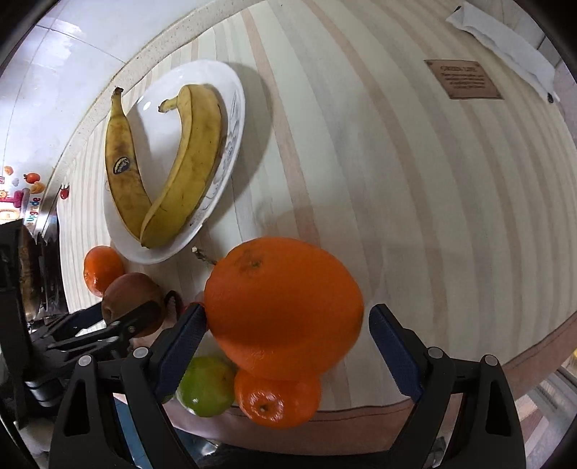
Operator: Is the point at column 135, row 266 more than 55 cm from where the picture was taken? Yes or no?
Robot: No
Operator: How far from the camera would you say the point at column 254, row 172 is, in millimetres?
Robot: ~167 mm
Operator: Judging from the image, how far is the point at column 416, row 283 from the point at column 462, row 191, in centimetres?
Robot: ~7.5 cm
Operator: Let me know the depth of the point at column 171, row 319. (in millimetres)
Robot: ~198 mm
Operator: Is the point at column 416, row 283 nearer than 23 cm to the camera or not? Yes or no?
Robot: Yes
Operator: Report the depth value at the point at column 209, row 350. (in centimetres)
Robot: ~18.4 cm
